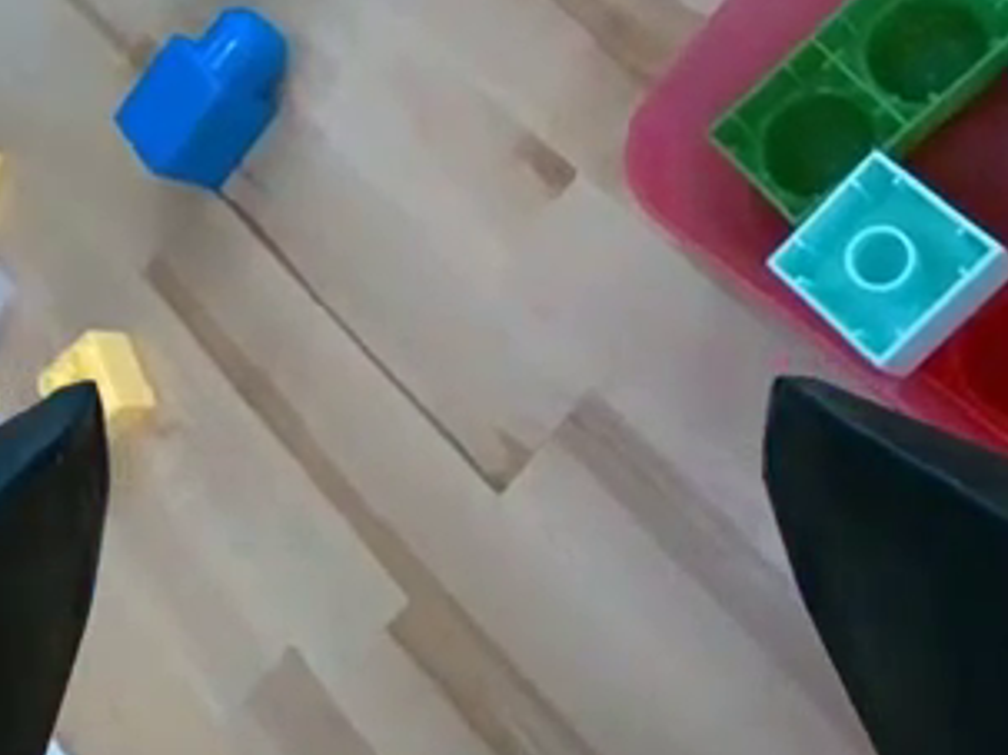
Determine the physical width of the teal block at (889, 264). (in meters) 0.034
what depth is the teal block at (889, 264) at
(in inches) 8.4
